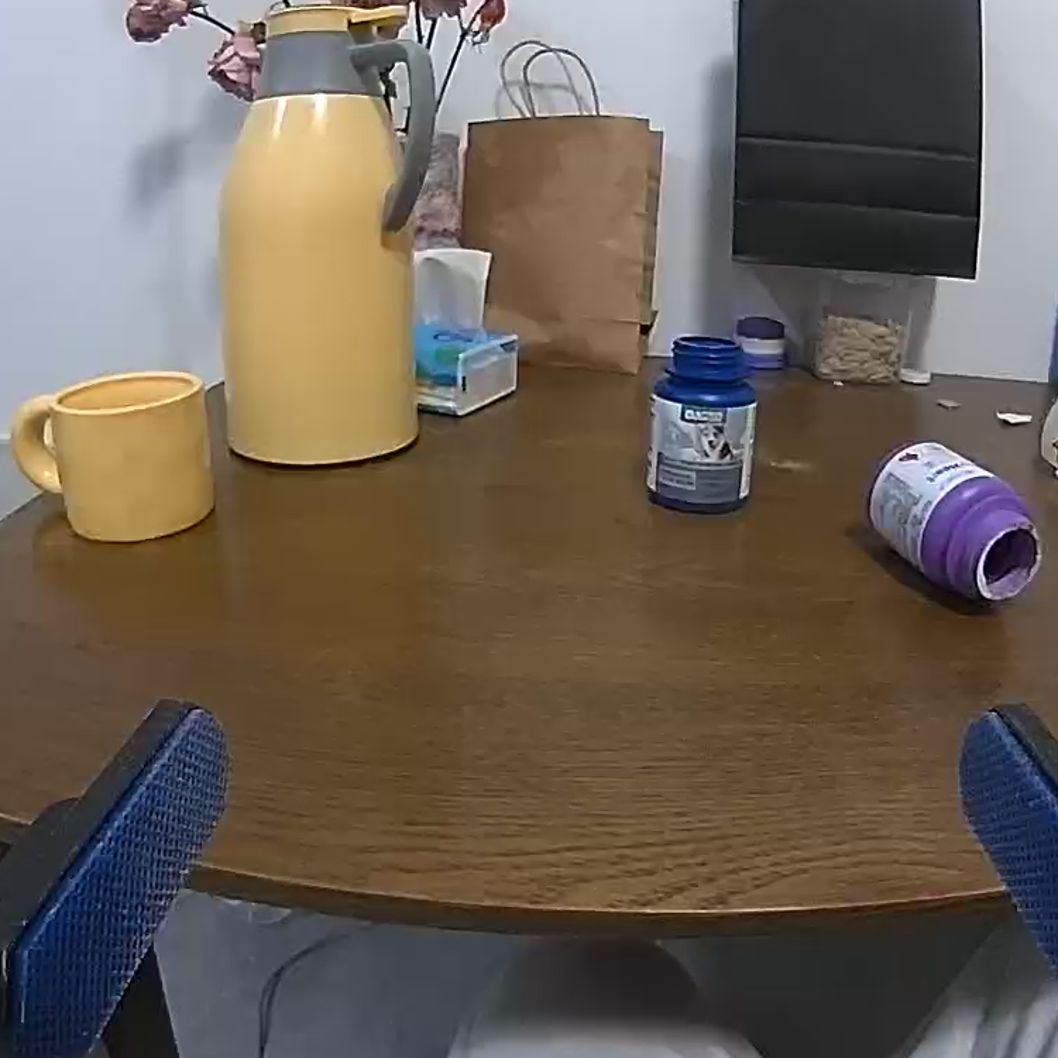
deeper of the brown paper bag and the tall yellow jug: The brown paper bag.
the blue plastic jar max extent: 4 inches.
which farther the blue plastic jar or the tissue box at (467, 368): The tissue box.
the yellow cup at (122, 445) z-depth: 16 inches.
